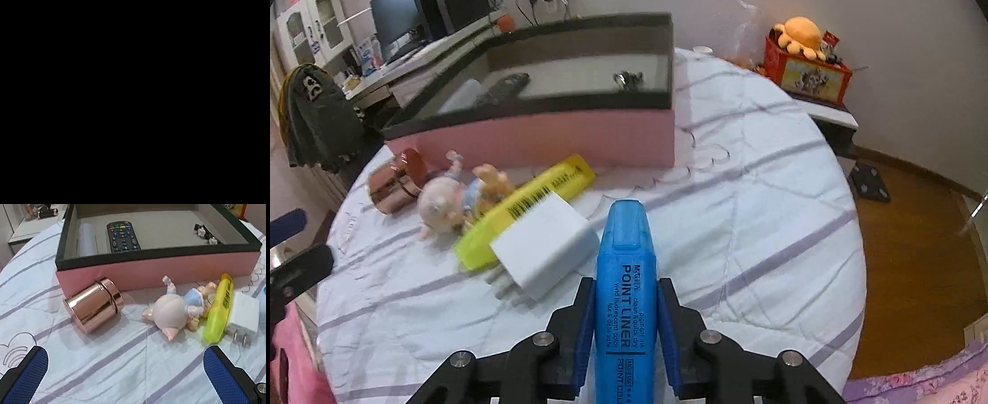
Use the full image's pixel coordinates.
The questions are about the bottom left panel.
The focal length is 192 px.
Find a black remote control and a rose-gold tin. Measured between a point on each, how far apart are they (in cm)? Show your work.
Black remote control: at (123, 235), depth ~ 29.4 cm
Rose-gold tin: at (95, 305), depth ~ 18.7 cm
Gap across the image ~ 10.6 cm
Depth gap = 29.4 - 18.7 = 10.7 cm
Distance = sqrt(gap across the image**2 + depth gap**2) = sqrt(10.6**2 + 10.7**2) = 15.1 cm
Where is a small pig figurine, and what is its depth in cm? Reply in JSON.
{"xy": [175, 310], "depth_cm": 18.5}
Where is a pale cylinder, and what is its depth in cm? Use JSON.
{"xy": [87, 240], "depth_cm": 27.9}
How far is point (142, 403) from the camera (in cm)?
15.3
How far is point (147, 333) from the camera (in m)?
0.203
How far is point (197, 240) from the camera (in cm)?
30.8
